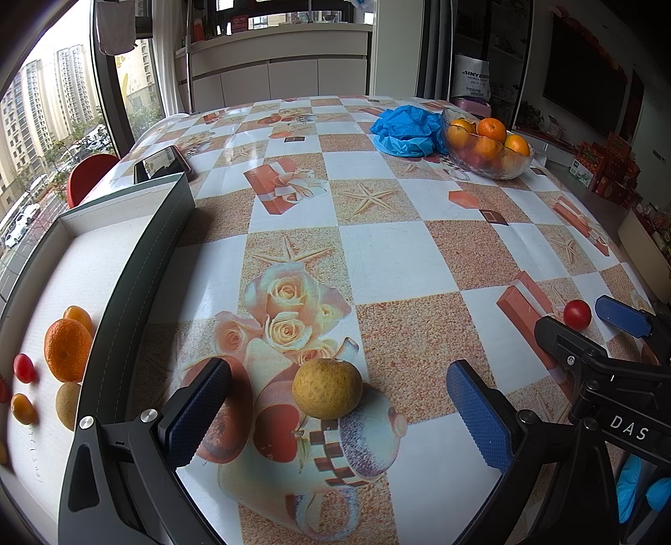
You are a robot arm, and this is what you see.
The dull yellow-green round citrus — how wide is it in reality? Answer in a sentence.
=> It measures about 2.7 cm.
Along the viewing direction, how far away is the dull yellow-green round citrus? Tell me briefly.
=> Depth: 8.8 cm.
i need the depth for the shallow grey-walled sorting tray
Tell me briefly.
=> Roughly 11.7 cm from the viewpoint.
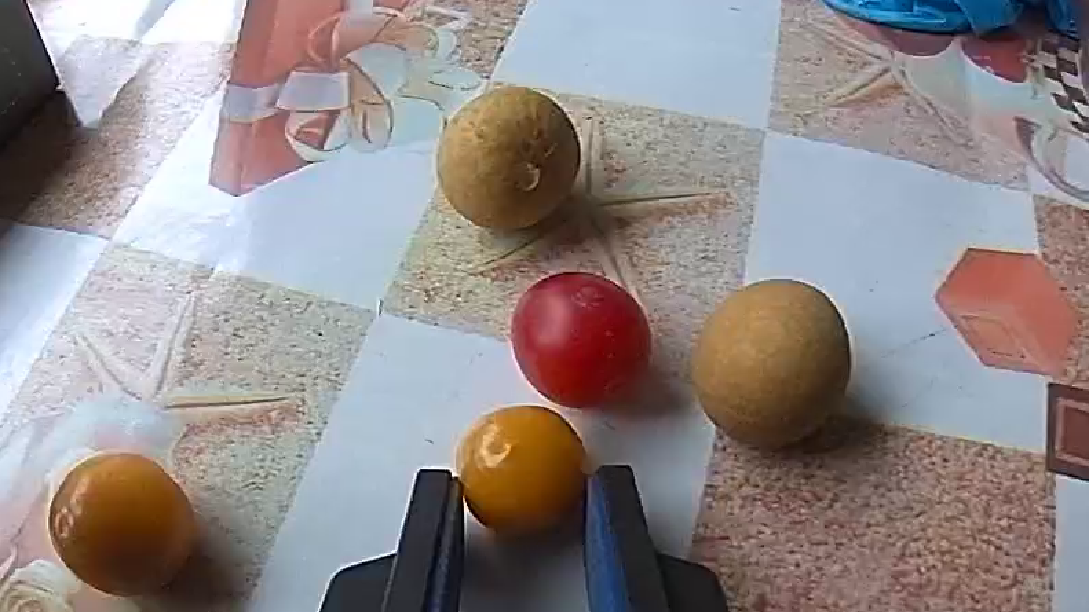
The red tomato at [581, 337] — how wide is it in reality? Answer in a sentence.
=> It measures about 2.2 cm.
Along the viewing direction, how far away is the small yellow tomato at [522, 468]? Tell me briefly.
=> Depth: 11.7 cm.
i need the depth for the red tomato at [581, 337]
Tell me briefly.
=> Roughly 12.8 cm from the viewpoint.
